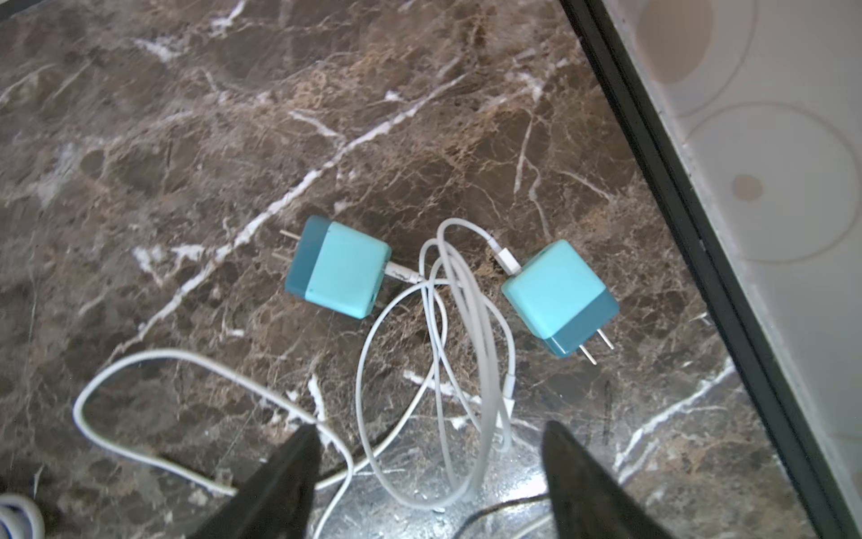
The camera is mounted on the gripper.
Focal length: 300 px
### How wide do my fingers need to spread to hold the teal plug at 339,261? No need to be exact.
5 centimeters

